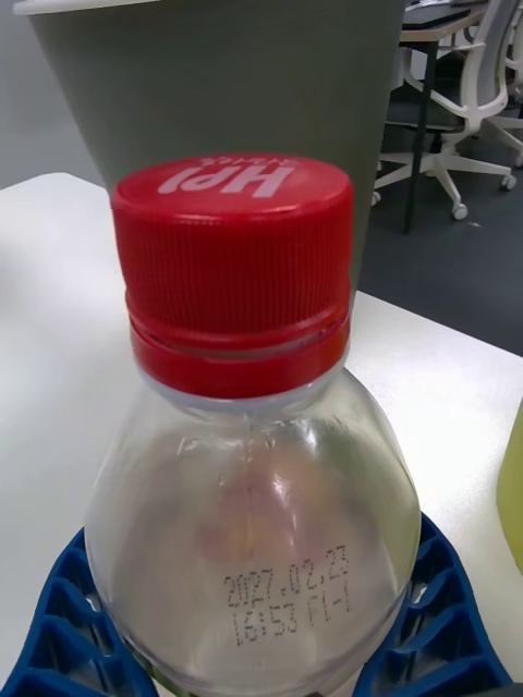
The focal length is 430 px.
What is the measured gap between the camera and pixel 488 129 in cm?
237.2

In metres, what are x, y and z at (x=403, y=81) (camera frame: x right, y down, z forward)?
(0.667, -1.230, 1.922)

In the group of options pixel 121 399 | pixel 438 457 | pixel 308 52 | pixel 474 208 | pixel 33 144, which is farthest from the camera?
pixel 474 208

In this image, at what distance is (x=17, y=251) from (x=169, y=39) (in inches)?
17.62

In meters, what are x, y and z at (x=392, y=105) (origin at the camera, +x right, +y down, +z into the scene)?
(0.588, -1.069, 1.835)

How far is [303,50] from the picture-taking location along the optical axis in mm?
170

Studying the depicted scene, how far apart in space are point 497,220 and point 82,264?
198.0cm

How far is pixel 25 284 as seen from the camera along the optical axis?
0.463m

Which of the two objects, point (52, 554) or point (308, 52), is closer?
point (308, 52)

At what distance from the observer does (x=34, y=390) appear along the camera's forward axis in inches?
13.36

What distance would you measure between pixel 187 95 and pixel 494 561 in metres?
0.262

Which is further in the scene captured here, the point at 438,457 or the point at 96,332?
the point at 96,332

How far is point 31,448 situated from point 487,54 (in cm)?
213.3

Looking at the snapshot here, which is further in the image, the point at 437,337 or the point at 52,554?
the point at 437,337

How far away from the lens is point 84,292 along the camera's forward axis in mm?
437

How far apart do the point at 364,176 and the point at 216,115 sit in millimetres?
96

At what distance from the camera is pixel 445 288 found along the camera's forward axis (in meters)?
1.575

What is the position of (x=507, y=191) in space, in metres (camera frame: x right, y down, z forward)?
(1.243, -0.799, 2.104)

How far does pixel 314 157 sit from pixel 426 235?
185.8cm

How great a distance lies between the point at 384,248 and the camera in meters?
1.825

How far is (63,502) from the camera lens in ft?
0.862

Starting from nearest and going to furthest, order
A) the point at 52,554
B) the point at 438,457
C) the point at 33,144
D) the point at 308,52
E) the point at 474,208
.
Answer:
the point at 308,52
the point at 52,554
the point at 438,457
the point at 33,144
the point at 474,208

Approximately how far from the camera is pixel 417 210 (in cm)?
205.8
